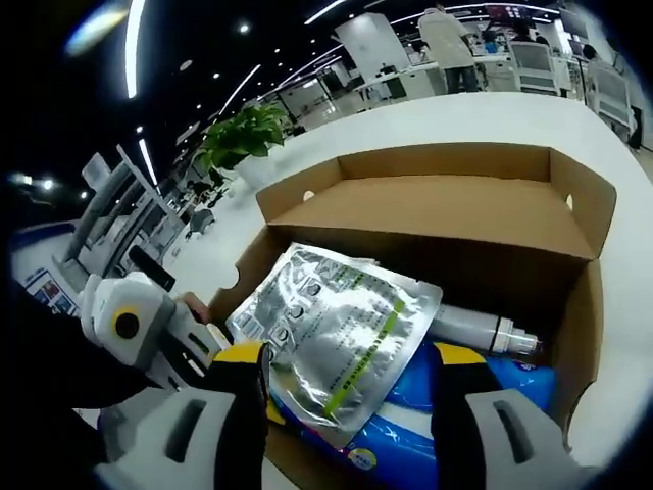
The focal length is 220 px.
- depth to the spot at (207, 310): 181mm.
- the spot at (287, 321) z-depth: 160mm.
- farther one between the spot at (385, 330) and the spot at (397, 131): The spot at (397, 131).
